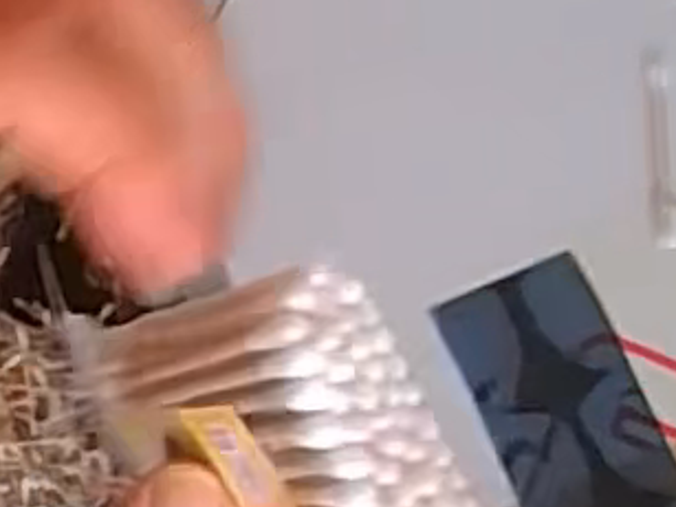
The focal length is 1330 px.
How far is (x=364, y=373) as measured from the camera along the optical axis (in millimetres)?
186

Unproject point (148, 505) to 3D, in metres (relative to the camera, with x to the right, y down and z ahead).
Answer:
(-0.031, 0.042, 0.216)

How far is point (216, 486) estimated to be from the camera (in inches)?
8.47

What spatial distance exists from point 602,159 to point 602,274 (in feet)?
0.148

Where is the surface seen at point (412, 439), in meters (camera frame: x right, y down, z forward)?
(0.010, 0.026, 0.189)

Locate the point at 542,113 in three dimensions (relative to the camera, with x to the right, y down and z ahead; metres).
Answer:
(0.074, -0.052, 0.530)

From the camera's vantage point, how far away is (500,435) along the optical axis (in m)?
0.489

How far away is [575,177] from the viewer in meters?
0.524

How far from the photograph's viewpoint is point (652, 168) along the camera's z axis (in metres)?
0.535

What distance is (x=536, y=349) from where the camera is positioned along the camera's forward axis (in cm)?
50.0

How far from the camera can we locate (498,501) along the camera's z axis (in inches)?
18.84

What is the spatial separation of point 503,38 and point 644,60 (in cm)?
5.4

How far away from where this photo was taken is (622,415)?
0.501 metres

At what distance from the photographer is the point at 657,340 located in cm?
51.3
